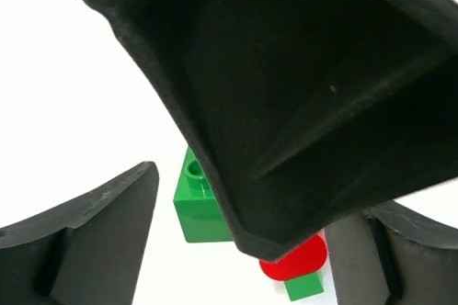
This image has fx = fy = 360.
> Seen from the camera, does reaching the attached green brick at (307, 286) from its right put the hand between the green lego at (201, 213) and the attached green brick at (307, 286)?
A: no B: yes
A
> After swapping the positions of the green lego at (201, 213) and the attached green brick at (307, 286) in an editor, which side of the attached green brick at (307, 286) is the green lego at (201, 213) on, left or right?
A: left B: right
B
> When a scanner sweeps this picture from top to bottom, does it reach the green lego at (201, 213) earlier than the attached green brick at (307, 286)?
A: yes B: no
A
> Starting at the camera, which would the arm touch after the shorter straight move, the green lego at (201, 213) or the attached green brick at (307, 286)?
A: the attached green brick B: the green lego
B
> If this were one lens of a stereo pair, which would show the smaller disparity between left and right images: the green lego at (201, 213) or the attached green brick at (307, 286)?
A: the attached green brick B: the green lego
A
